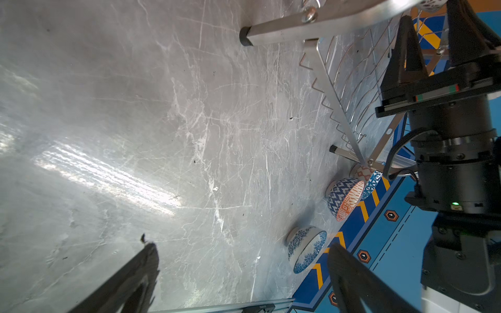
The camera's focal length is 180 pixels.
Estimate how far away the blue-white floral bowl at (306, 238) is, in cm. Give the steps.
True size ≈ 9.8 cm
Edge pixels: (291, 265), (313, 226)
Size in pixels = √((313 - 291)² + (265 - 226)²) = 45 px
Depth = focal length · true size / size in pixels = 180 · 9.8 / 45 = 39.2 cm
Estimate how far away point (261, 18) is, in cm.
18.5
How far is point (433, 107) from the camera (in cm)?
18.0
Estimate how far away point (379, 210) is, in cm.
75.9
